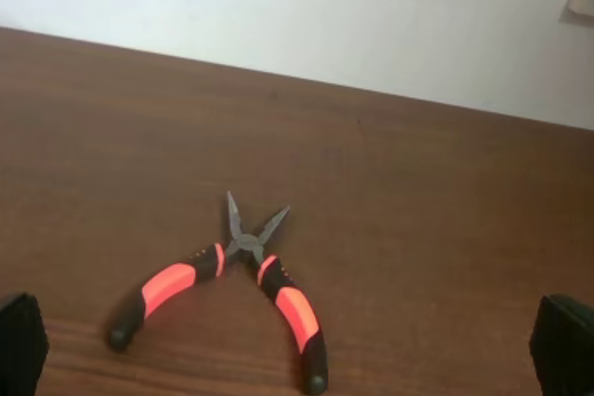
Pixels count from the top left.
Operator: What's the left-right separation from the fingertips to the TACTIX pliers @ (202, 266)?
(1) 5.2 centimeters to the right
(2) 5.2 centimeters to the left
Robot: (2)
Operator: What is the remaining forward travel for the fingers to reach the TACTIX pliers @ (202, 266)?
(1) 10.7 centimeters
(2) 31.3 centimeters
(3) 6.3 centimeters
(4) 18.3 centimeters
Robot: (4)
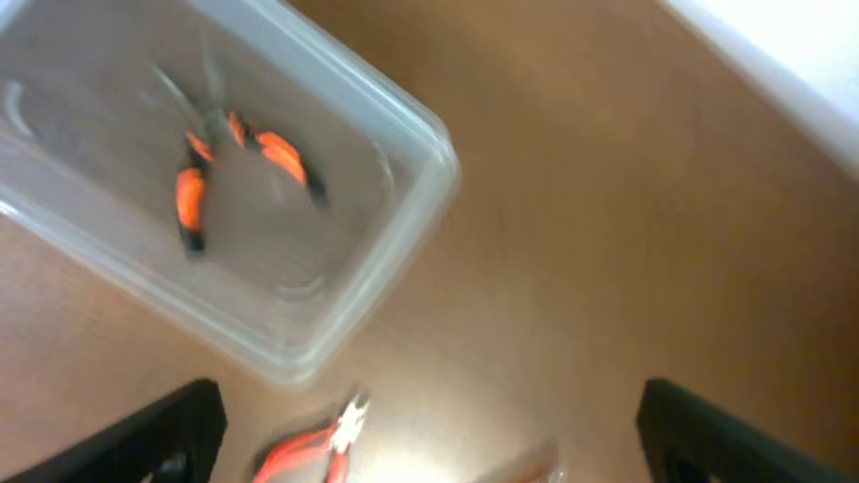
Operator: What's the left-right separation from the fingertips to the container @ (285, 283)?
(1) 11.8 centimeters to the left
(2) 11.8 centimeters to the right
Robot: (1)
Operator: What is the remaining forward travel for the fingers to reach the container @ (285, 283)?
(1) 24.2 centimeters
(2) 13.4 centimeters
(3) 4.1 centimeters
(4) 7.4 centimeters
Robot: (1)
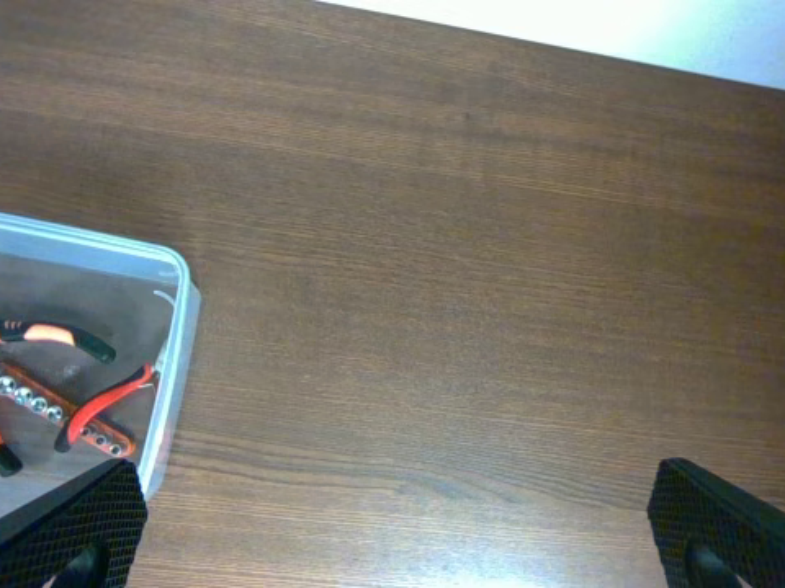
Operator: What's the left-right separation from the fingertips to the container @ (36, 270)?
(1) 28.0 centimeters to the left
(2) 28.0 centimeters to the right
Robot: (1)
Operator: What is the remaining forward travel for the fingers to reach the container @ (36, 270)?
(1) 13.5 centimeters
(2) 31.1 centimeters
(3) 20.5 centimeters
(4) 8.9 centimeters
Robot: (2)
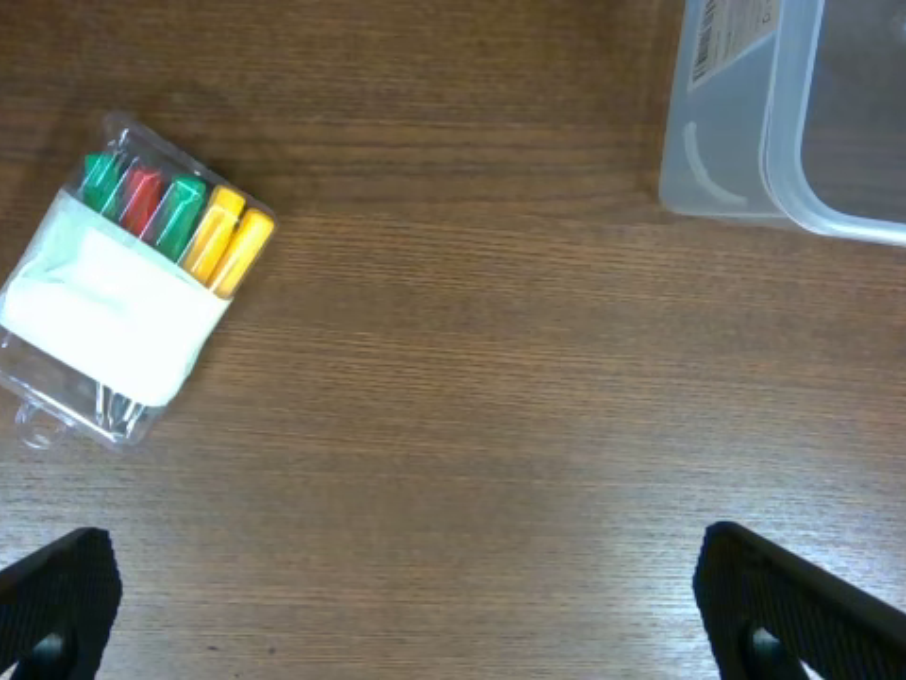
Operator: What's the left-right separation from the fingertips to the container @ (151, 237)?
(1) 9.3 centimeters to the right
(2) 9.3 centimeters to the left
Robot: (2)
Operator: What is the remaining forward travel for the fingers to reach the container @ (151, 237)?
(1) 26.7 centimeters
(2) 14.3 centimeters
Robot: (2)
